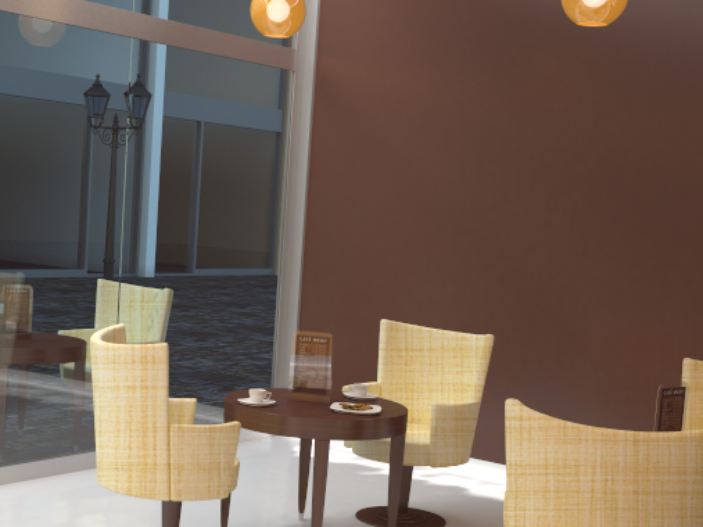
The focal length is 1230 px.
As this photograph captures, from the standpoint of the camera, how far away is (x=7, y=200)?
6.42m

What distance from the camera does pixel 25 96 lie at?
647 centimetres

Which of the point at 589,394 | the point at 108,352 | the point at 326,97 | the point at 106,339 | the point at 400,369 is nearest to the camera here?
the point at 108,352

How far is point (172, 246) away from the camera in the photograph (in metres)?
7.50

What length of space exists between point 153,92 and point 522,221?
7.67ft

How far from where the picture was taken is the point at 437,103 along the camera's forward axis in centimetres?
788

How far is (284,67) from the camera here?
27.1 ft

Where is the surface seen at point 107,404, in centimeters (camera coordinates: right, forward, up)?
(-103, 510, -59)

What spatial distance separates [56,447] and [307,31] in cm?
335

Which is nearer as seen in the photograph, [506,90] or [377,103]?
[506,90]

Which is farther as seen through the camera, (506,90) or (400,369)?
(506,90)

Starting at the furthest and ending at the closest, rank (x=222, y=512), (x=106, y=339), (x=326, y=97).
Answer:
(x=326, y=97) → (x=222, y=512) → (x=106, y=339)

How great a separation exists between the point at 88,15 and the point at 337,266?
2.47 meters

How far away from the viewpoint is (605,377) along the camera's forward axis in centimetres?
717

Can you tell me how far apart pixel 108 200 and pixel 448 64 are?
2.33 metres

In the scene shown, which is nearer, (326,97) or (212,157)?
(212,157)

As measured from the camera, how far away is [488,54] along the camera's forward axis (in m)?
7.67

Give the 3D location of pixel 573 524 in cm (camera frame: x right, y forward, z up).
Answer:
(70, 390, -83)

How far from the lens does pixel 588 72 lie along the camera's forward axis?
7.27 metres

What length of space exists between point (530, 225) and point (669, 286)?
952 mm

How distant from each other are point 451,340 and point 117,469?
87.7 inches

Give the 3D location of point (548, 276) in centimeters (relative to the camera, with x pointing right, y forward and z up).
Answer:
(117, 741, -8)

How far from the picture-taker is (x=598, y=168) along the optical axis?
7.23 meters
